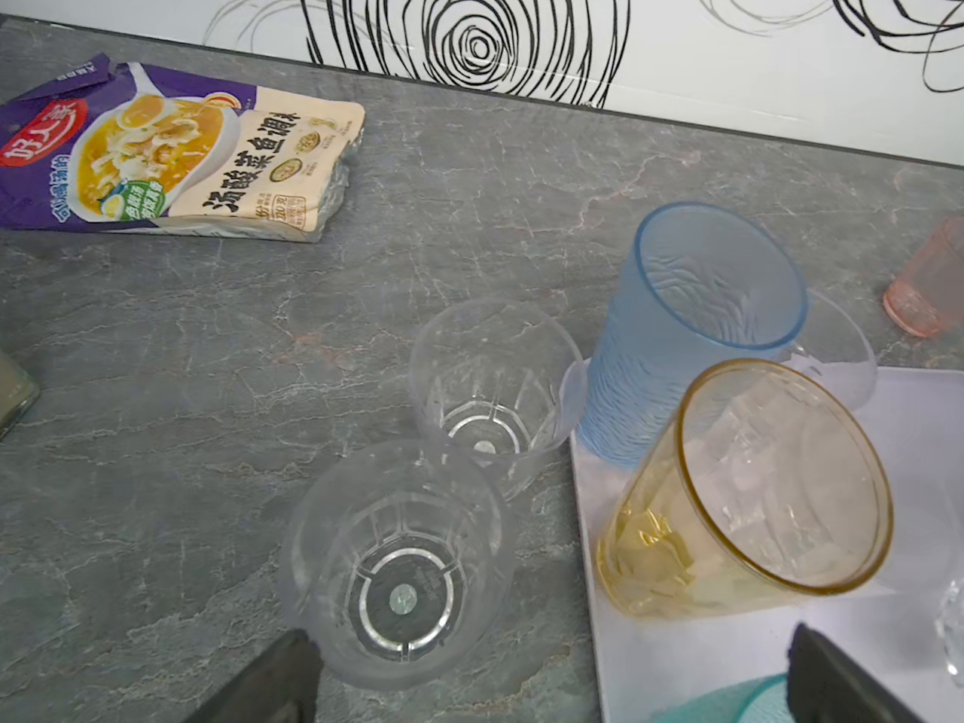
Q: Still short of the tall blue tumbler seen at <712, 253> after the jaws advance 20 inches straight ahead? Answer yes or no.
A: no
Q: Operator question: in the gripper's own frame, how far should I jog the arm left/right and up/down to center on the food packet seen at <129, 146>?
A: 29.1 centimeters left; 5.4 centimeters up
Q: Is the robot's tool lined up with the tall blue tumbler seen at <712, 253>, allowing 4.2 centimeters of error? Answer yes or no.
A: no
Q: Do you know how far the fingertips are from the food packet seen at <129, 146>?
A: about 42.8 centimeters
